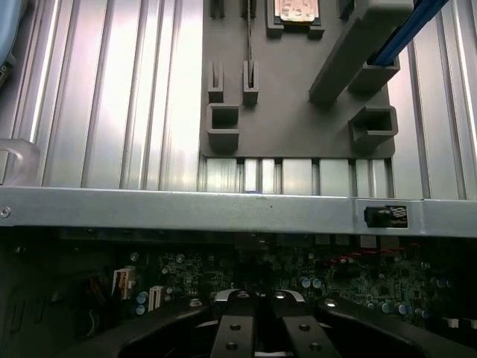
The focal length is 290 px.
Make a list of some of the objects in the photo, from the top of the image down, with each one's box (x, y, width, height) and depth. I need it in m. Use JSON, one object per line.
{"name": "blue plastic strip", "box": [372, 0, 77, 66], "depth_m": 0.232}
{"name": "gray plastic handle", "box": [309, 0, 105, 107], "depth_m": 0.206}
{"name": "gray plastic handle", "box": [0, 139, 40, 47], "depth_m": 0.166}
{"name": "green circuit board", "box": [119, 236, 333, 89], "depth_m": 0.273}

